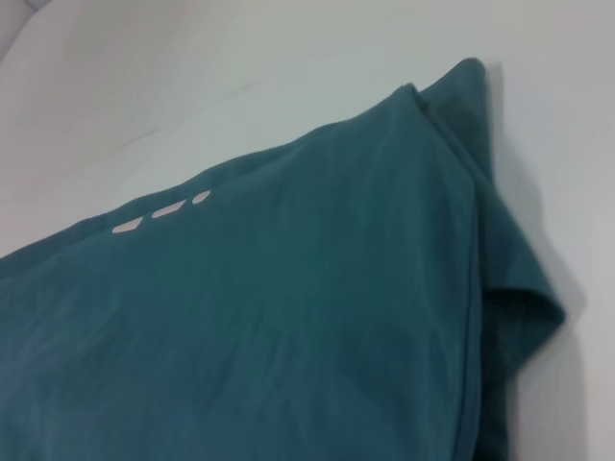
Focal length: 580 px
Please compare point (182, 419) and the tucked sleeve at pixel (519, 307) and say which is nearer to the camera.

The tucked sleeve at pixel (519, 307), I think.

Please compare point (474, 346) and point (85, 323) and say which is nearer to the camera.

Point (474, 346), I think.

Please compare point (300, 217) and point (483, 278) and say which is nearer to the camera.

Point (483, 278), I think.

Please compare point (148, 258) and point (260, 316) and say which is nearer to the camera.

Point (260, 316), I think.

